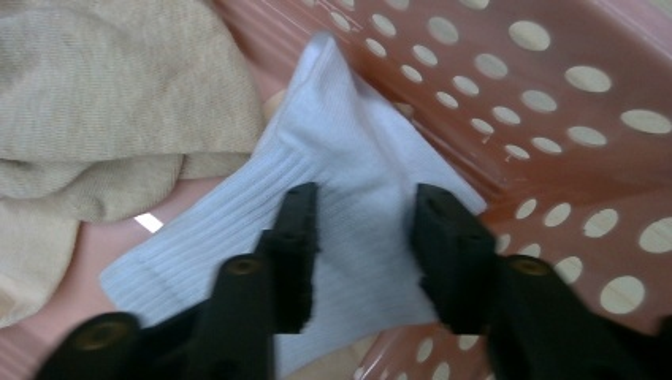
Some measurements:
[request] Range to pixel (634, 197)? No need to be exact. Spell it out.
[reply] Eight centimetres.
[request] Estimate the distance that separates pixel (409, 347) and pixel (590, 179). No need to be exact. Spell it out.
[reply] Eight centimetres.
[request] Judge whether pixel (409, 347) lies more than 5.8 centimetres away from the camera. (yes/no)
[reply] Yes.
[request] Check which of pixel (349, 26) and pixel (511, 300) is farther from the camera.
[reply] Pixel (349, 26).
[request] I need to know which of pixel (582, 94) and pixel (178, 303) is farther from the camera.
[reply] Pixel (178, 303).
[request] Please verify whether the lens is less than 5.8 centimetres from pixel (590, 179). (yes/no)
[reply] No.
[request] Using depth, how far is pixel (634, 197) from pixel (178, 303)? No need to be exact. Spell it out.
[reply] Thirteen centimetres.
